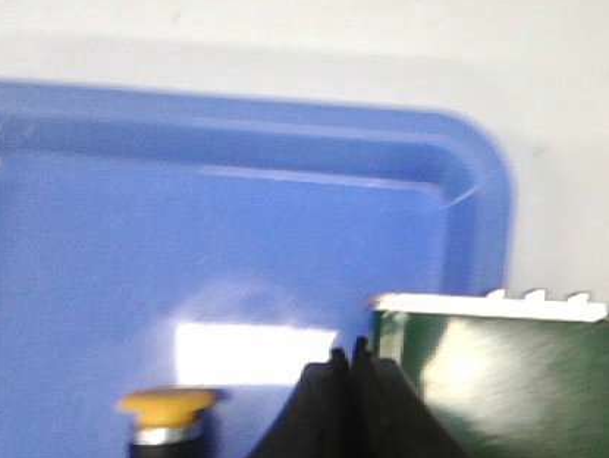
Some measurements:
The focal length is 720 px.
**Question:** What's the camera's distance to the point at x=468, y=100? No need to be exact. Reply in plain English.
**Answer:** The image puts the point at x=468, y=100 at a depth of 31 cm.

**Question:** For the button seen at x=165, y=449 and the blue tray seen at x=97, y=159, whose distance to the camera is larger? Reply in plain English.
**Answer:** Out of the button seen at x=165, y=449 and the blue tray seen at x=97, y=159, the one further from the camera is the blue tray.

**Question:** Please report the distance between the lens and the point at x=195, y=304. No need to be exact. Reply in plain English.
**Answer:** The point at x=195, y=304 lies at roughly 31 cm from the camera.

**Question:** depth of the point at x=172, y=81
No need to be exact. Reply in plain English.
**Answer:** Seen from the camera, the point at x=172, y=81 lies at a depth of 33 cm.

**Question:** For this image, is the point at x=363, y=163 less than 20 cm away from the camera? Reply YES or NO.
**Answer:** NO

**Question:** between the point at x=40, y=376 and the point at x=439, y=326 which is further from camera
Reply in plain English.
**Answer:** In terms of distance to the camera, between the point at x=40, y=376 and the point at x=439, y=326 the larger belongs to the point at x=40, y=376.

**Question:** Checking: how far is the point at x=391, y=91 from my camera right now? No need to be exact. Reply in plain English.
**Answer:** The point at x=391, y=91 appears at a camera distance of 32 cm.

